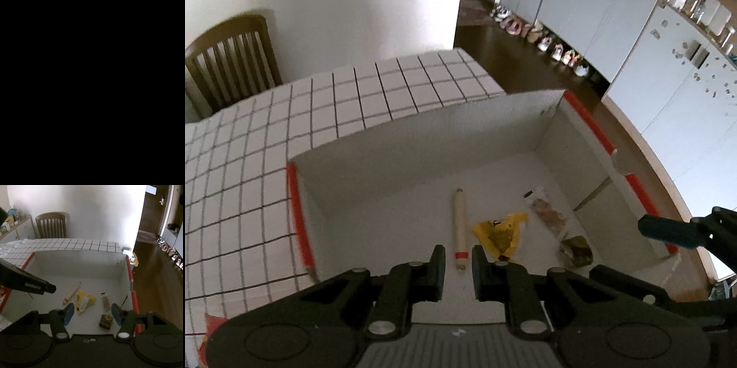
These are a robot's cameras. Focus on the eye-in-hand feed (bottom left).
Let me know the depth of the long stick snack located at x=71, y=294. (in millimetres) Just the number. 308
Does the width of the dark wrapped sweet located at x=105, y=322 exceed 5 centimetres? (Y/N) N.
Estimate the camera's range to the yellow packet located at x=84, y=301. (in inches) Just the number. 10.3
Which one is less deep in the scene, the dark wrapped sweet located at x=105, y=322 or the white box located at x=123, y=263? dark wrapped sweet
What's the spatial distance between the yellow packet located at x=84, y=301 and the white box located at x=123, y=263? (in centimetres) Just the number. 14.9
